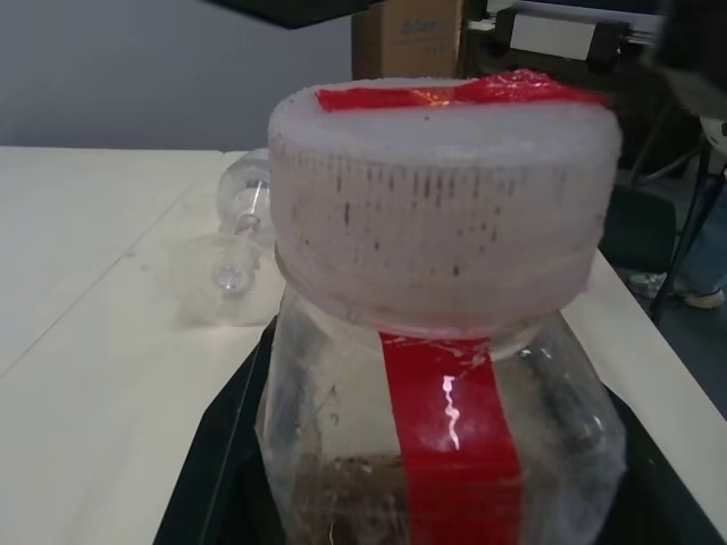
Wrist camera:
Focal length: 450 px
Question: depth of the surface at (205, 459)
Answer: 61 mm

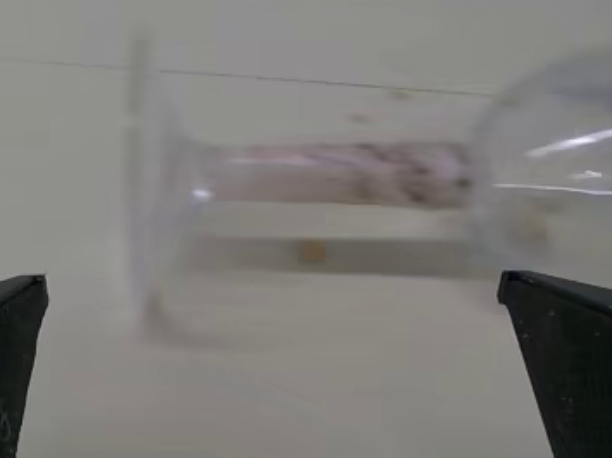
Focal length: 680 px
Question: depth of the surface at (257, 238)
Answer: 205 mm

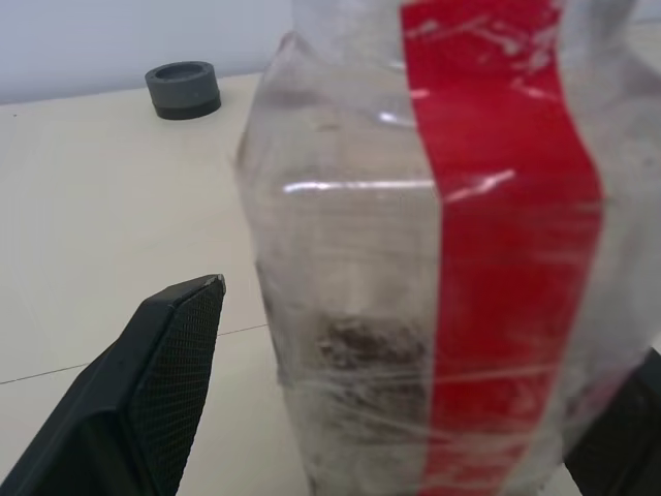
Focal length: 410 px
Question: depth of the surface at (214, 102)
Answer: 405 mm

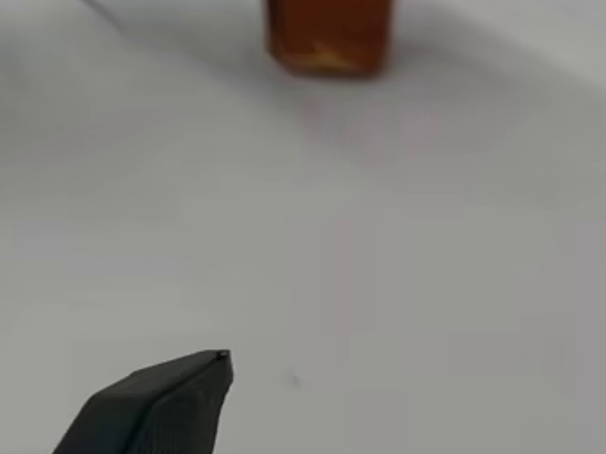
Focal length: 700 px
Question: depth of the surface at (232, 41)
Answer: 340 mm

